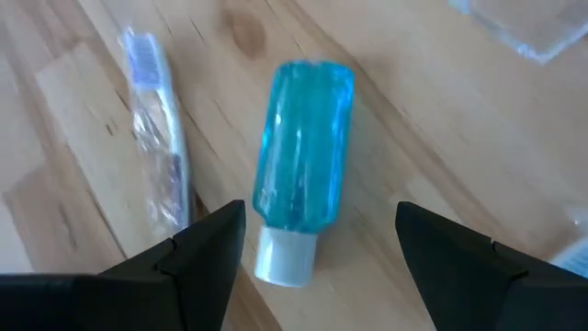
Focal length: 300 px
Operator: How far is the wrapped toothbrush seen at (156, 156) to pixel (133, 112)? Answer in meters. No need to be exact. Reply in plain English.
Robot: 0.03 meters or so.
Operator: Give me the depth of the wrapped toothbrush seen at (156, 156). Answer in meters. No need to be exact. Reply in plain English.
Robot: The camera is 0.15 meters from the wrapped toothbrush seen at (156, 156).
Operator: Distance of pixel (27, 20) from the lens? Answer in meters. No need to be exact. Reply in plain English.
Robot: Pixel (27, 20) sits about 0.18 meters away.
Operator: Is pixel (168, 276) nearer to the camera than the small teal tube seen at (303, 147), or the other way round? Reply in plain English.
Robot: Going with pixel (168, 276).
Operator: Along the viewing direction, how far away is pixel (50, 186)? Answer in meters. No need to be exact. Reply in plain English.
Robot: About 0.15 meters.
Operator: distance camera pixel (451, 251)
Answer in meters. No need to be exact. Reply in plain English.
Robot: I'd estimate 0.08 meters.
